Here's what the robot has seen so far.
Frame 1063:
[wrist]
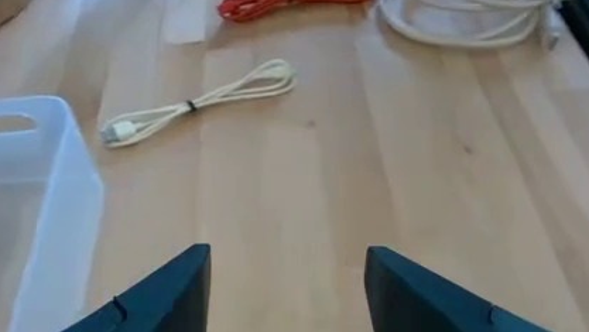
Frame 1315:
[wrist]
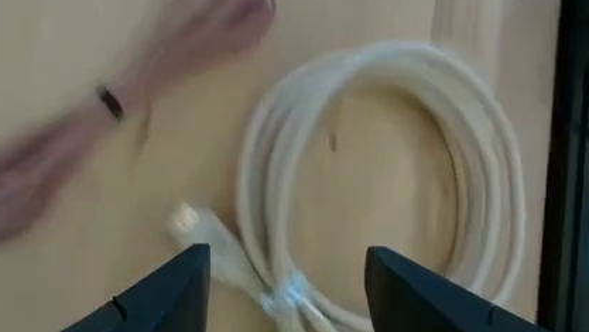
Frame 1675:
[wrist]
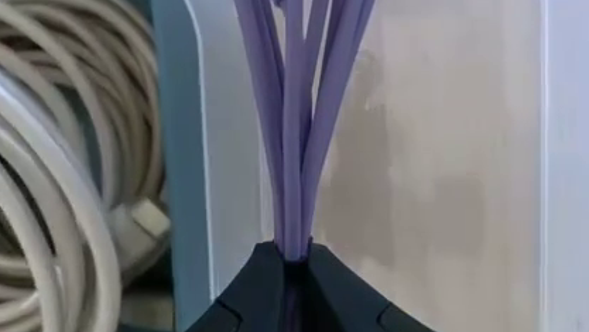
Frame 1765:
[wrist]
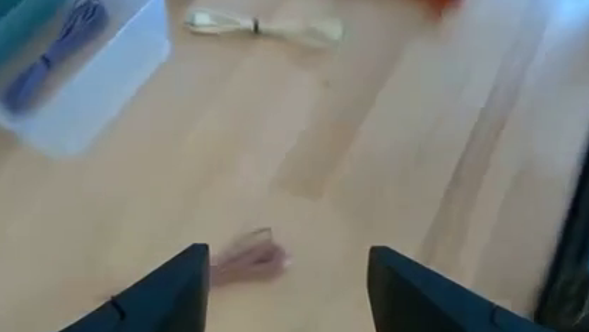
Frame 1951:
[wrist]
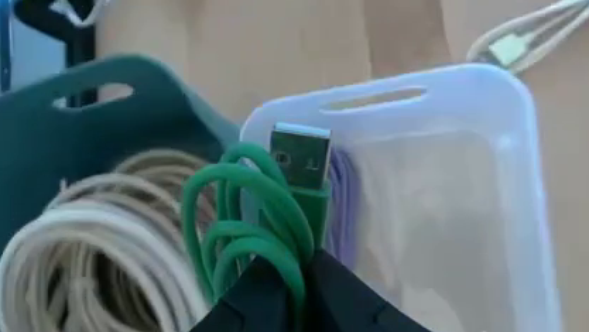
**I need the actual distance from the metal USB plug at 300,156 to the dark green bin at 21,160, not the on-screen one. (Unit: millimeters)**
281 mm

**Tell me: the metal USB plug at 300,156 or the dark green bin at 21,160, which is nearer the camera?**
the metal USB plug

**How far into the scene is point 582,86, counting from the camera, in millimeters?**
269 mm

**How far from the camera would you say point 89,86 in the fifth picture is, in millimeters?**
261 mm

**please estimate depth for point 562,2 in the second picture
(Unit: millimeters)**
306 mm

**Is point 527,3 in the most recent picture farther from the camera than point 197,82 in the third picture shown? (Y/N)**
Y

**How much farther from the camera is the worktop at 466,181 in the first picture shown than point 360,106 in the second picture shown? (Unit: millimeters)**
109 mm

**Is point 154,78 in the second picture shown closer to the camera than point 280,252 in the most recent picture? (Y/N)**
N

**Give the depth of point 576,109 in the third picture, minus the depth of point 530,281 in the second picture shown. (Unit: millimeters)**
-81 mm

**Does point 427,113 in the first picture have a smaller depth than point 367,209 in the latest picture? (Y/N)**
N

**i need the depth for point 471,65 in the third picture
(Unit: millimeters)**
199 mm

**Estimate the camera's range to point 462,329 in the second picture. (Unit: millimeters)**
69 mm

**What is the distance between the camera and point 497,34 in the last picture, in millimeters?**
281 mm

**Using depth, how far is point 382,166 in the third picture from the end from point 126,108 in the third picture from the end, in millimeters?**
112 mm

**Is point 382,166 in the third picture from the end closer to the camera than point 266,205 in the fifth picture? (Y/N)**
N

